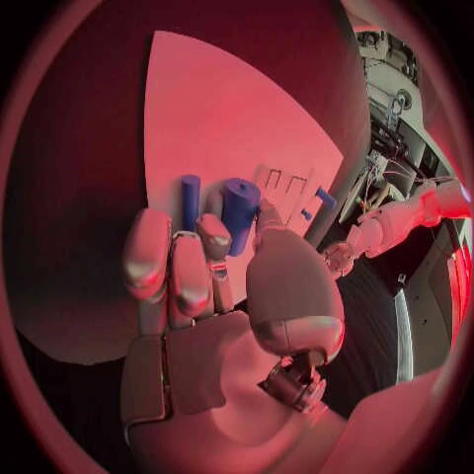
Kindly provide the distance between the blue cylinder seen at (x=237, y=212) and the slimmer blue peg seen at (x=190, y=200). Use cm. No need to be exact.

4 cm

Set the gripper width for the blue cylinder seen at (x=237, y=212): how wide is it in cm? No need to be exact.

3 cm

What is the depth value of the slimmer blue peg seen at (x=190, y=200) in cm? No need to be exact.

9 cm

